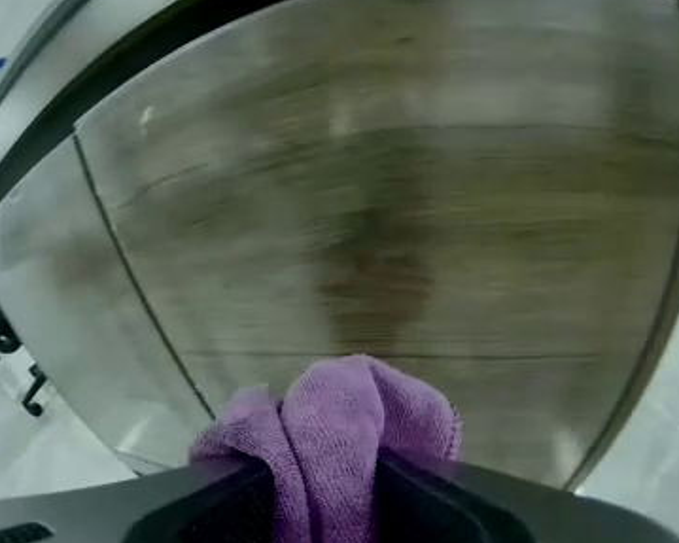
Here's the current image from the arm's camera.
[request] Depth reading at pixel x=163, y=290?
[reply] 19.3 cm
[request] Is the distance from the camera to pixel x=214, y=383 greater than the distance to pixel x=326, y=513? True or false?
[reply] True
[request] Let me know the depth of pixel x=398, y=315.
[reply] 16.1 cm
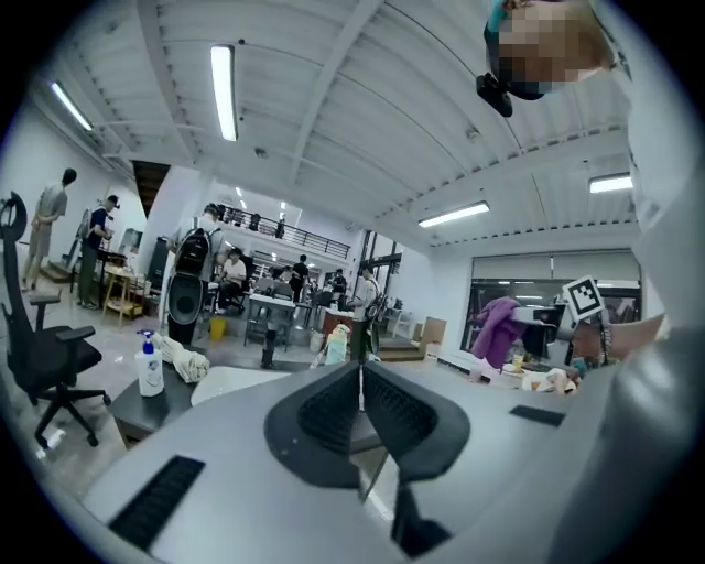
[request] Depth reading at pixel x=419, y=311?
[reply] 422.9 cm
[request] Is the distance from the camera to pixel x=391, y=169 greater than the distance to pixel x=496, y=175? True or false?
[reply] True
[request] Let me know the depth of pixel x=492, y=231.
[reply] 274.2 cm
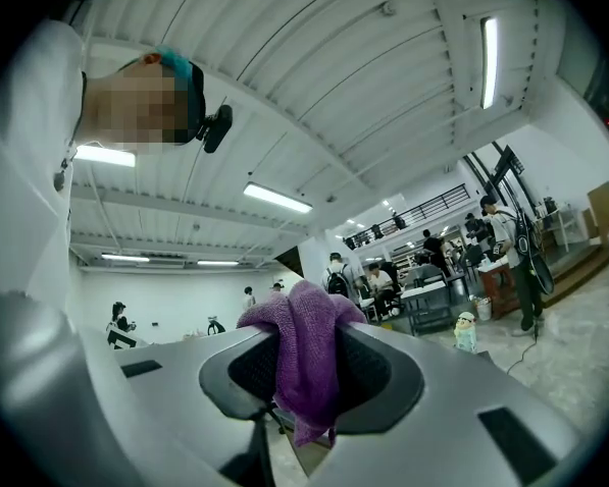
[request] Depth reading at pixel x=286, y=335?
[reply] 9.0 cm
[request] Is the distance from the camera to pixel x=300, y=154 greater than the distance to pixel x=365, y=184? True or false?
[reply] False
[request] Let me know the depth of pixel x=199, y=232.
[reply] 296.8 cm
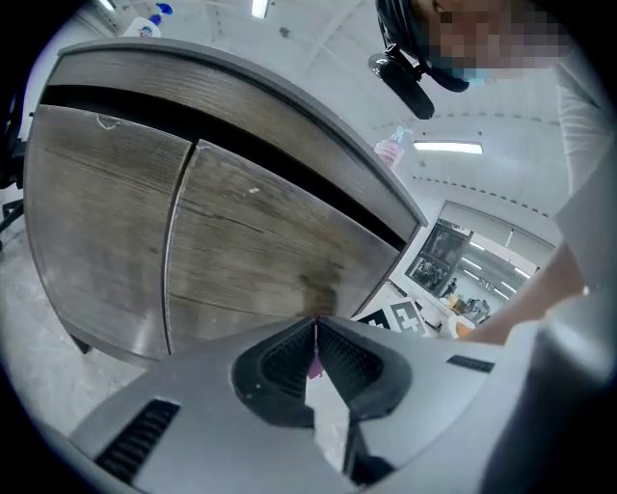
[request] Depth reading at pixel x=180, y=186?
[reply] 11.2 cm
[request] Is the distance from the camera to pixel x=400, y=228 greater than the distance to pixel x=180, y=227? True or false?
[reply] True
[request] Let me know the depth of pixel x=358, y=277.
[reply] 26.1 cm
